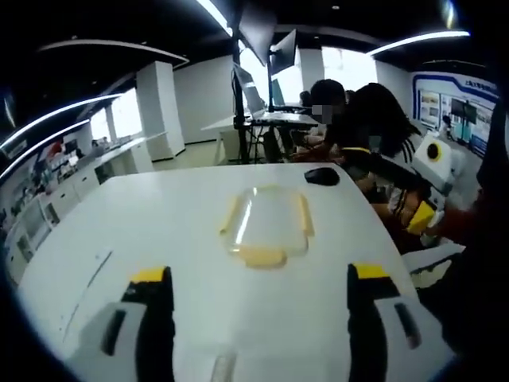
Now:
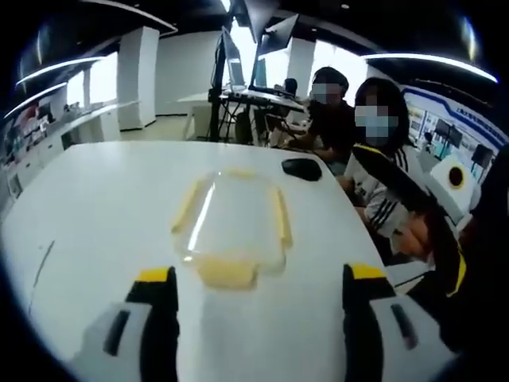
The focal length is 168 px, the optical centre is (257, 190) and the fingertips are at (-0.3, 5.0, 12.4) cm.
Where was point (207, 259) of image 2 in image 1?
[248, 249]
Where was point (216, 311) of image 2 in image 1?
[254, 284]
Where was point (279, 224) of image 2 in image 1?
[302, 220]
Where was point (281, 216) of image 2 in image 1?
[304, 214]
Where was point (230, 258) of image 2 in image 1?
[265, 247]
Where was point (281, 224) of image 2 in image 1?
[304, 219]
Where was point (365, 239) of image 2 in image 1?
[380, 229]
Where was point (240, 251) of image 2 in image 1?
[273, 242]
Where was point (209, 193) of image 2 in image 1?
[248, 205]
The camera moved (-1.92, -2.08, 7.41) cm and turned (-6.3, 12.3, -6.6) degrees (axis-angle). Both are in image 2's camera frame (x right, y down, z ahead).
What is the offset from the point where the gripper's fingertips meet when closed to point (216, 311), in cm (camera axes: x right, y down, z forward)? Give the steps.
In image 1: (254, 284)
Lens distortion: too large to triangulate
Estimated depth ≈ 13.2 cm
Right of the camera ≈ -4.1 cm
Down from the camera ≈ 12.2 cm
From the fingertips = (right, down, depth) − fingertips = (-4.1, 12.2, 13.2) − (-0.3, 5.0, 12.4) = (-3.8, 7.2, 0.8) cm
Between the fingers? no
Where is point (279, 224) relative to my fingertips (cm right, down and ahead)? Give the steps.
In image 1: (302, 220)
Lens distortion: too large to triangulate
Estimated depth ≈ 23.5 cm
Right of the camera = (x − centre x) × depth ÷ focal length = (279 − 257) × 23.5 ÷ 168 = 3.1 cm
Down from the camera = (y − centre y) × depth ÷ focal length = (224 − 190) × 23.5 ÷ 168 = 4.8 cm
From the fingertips = (right, down, depth) − fingertips = (3.1, 4.8, 23.5) − (-0.3, 5.0, 12.4) = (3.4, -0.2, 11.1) cm
Between the fingers? no
